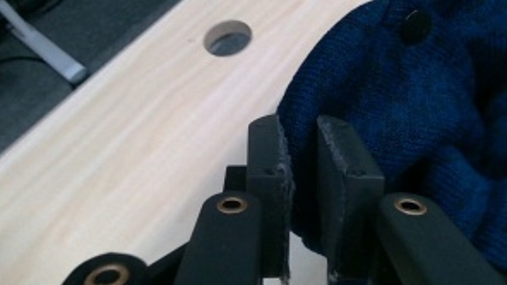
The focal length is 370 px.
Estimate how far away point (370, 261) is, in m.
0.077
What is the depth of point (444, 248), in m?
0.059
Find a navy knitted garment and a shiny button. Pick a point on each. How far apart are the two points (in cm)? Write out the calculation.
Navy knitted garment: at (430, 67), depth ≈ 11.2 cm
Shiny button: at (415, 28), depth ≈ 11.1 cm
Offset across the image ≈ 1.3 cm
Depth offset = 11.2 − 11.1 = 0.1 cm
Total distance = √(offset across the image² + depth offset²) = √(1.3² + 0.1²) = 1.3 cm
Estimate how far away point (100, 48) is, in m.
1.412
